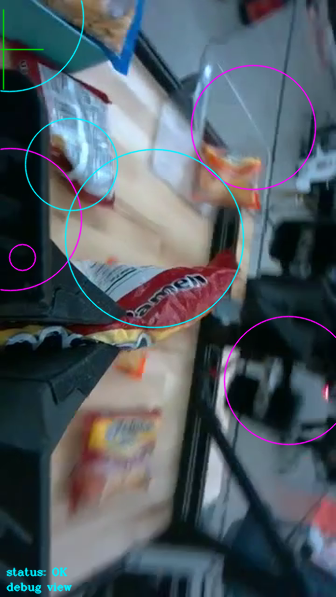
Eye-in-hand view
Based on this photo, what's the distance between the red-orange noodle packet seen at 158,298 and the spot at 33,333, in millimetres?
51 millimeters
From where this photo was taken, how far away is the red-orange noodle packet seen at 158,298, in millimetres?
116 millimeters
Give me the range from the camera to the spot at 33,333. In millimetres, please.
78 millimeters
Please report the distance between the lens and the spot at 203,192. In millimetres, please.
556 millimeters
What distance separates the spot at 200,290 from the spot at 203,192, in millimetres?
475 millimeters
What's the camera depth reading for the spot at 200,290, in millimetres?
126 millimeters
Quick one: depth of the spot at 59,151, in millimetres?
310 millimeters
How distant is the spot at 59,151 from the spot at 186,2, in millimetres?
2437 millimeters
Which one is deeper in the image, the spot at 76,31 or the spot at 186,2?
the spot at 186,2
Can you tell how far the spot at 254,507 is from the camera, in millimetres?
483 millimeters
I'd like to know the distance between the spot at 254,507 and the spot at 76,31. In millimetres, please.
655 millimeters
